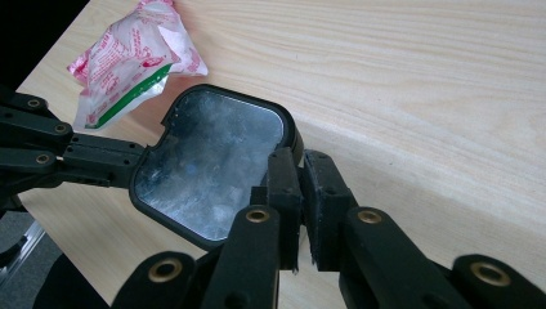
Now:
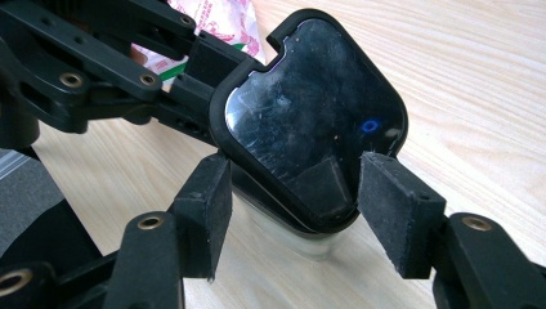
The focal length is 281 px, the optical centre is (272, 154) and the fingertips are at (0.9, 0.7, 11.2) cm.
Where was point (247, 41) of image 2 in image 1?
[177, 59]
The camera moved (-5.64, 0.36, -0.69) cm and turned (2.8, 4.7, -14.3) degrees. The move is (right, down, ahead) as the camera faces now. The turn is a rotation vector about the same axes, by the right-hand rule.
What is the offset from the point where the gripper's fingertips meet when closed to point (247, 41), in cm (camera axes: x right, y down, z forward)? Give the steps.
Same point in image 1: (177, 59)
Lens distortion: small
With the camera's turn undone = (177, 59) rotated by (-2.8, -4.7, 14.3) degrees = (178, 48)
Shift in x = 178 − 247 = -69 px
Pixels from centre = 178 − 272 = -94 px
Depth = (focal length × move right − pixels from centre × move ahead) / shift = (281 × (-5.64) − (-94) × (-0.69)) / (-69) = (-1584.84 − 64.86) / (-69) = -1649.7 / (-69) = 23.9 cm
Right of the camera = (x − centre x) × depth / focal length = (247 − 272) × 23.9 / 281 = -2.1 cm
Down from the camera = (y − centre y) × depth / focal length = (41 − 154) × 23.9 / 281 = -9.6 cm
Offset = (right, down, depth) − fingertips = (-2.1, -9.6, 23.9) − (0.9, 0.7, 11.2) = (-3.0, -10.3, 12.7) cm
Between the fingers? no
